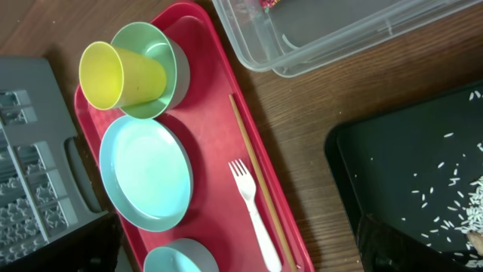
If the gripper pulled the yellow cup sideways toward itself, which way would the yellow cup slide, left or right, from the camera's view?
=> right
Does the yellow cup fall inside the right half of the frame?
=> no
